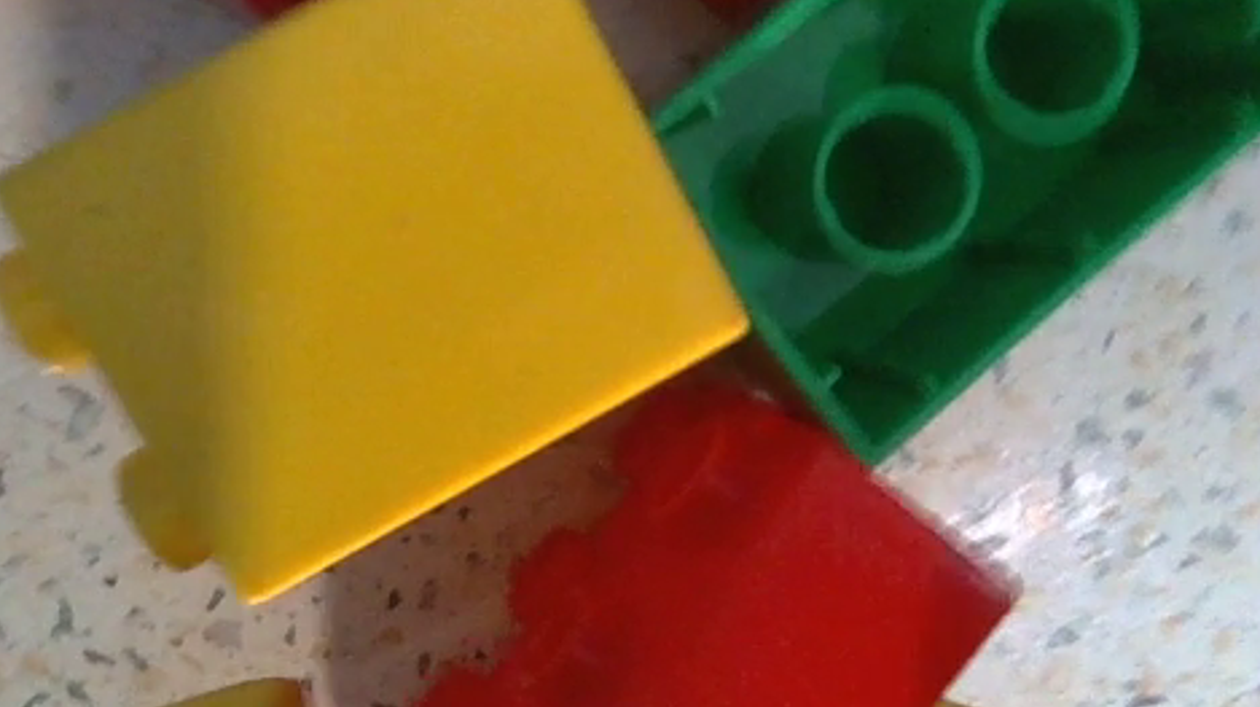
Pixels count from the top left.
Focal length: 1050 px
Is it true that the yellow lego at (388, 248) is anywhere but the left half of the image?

No.

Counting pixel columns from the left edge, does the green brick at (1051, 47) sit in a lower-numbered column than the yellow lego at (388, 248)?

No.

